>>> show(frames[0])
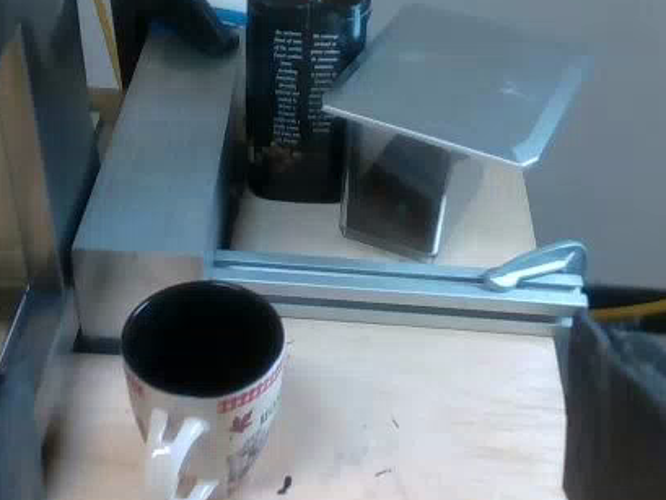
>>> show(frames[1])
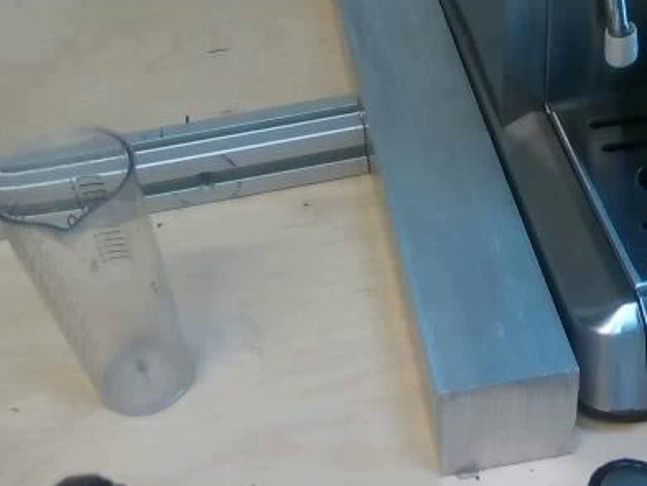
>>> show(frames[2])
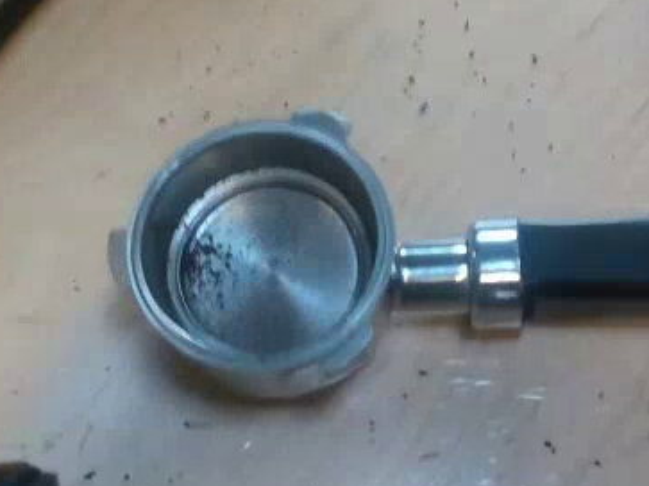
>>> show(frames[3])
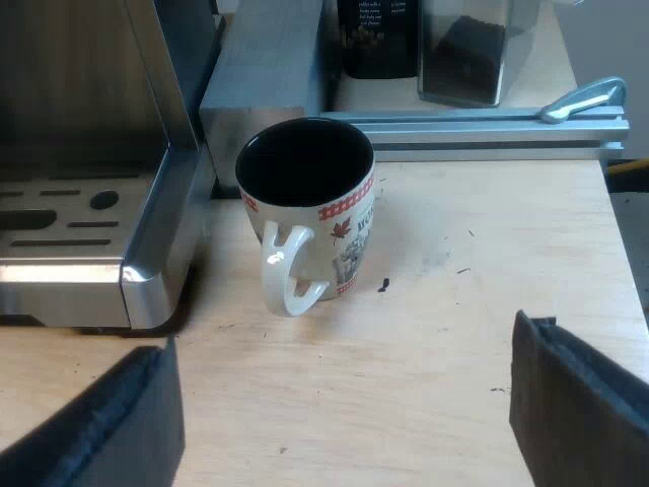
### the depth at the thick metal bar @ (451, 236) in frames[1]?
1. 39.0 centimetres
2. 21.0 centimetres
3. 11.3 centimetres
1

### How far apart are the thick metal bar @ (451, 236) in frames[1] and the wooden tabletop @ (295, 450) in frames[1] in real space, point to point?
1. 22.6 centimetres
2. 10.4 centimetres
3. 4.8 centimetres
2

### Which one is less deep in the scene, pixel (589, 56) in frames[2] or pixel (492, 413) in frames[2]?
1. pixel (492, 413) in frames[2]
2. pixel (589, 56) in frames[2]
1

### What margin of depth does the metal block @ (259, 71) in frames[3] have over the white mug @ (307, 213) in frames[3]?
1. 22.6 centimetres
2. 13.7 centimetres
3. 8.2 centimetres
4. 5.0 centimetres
2

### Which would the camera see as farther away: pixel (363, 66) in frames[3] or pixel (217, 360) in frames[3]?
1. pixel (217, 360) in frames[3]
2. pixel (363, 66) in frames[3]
2

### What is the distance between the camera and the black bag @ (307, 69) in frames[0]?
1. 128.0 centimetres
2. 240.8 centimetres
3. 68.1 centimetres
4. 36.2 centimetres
3

